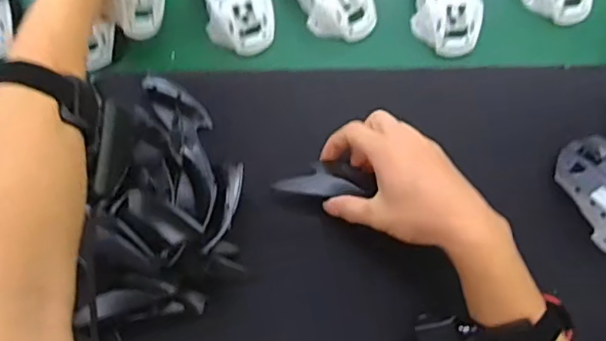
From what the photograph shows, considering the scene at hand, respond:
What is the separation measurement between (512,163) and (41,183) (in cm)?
40.9

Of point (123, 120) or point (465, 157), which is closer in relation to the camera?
point (123, 120)

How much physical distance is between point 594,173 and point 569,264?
0.098 meters

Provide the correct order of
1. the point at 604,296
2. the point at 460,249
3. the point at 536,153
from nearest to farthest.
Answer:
1. the point at 460,249
2. the point at 604,296
3. the point at 536,153

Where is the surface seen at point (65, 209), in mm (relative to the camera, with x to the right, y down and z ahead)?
(-132, 22, 320)

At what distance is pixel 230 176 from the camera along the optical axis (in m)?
0.458

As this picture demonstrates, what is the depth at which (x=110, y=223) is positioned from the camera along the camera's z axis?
1.425 feet

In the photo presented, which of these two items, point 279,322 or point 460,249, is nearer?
point 460,249

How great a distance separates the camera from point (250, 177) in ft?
1.638

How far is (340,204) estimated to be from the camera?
45.0 centimetres

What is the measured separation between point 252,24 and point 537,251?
0.349 m

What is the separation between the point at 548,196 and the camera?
527 mm

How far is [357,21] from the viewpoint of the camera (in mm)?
545

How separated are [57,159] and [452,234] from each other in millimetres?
256

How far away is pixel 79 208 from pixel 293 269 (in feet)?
0.729

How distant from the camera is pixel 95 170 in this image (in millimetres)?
389

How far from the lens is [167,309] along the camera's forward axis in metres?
0.441

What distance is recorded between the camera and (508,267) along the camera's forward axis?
15.25 inches

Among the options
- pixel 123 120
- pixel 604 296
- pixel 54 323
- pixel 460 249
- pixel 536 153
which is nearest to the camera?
pixel 54 323

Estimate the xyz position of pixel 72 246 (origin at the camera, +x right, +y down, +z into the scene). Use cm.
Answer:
(-12.9, 4.3, 32.0)

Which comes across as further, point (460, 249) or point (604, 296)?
point (604, 296)

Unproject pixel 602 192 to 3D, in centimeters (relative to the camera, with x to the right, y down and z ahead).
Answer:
(24.8, 1.8, 45.5)

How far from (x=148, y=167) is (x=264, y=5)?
0.202 metres
